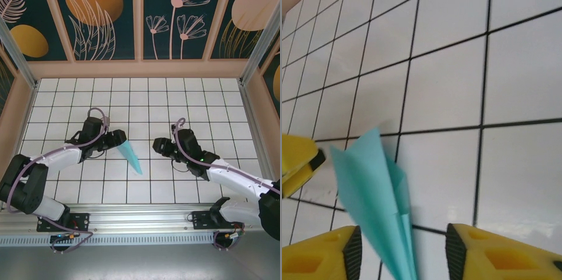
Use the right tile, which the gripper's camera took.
Operator: How far apart are the fingertips and the plane seen at (375, 197)?
Robot: My estimate: 17.0cm.
